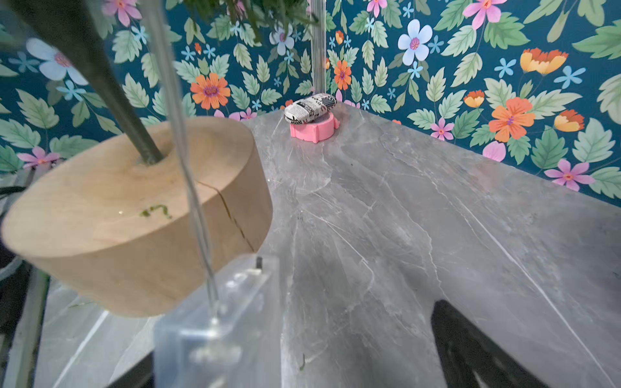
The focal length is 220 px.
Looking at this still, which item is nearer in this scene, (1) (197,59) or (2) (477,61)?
(2) (477,61)

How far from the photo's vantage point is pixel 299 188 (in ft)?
1.339

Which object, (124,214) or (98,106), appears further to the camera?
(98,106)

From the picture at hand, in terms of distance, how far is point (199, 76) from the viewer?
59.4 centimetres

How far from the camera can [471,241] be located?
30.9 cm

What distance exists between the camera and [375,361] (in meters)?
0.206

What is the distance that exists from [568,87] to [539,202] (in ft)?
0.600

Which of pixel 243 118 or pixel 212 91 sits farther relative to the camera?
pixel 243 118

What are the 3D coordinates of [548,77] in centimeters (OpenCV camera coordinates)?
(38.9, -17.8, 36.9)

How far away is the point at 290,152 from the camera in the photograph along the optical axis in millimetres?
504

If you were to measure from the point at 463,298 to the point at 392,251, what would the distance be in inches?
3.52

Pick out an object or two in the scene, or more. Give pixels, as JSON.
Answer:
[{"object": "thin dark stem", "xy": [111, 91]}, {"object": "clear strand", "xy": [188, 168]}, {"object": "clear boxy block", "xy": [215, 319]}]

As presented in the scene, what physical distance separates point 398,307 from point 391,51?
1.899 feet

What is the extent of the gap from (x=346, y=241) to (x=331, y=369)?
143 millimetres

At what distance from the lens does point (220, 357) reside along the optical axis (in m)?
0.086

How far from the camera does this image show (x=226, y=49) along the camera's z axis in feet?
1.994

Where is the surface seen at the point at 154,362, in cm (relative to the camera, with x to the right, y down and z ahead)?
(-5.2, 5.1, 6.8)

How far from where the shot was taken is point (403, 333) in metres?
0.223
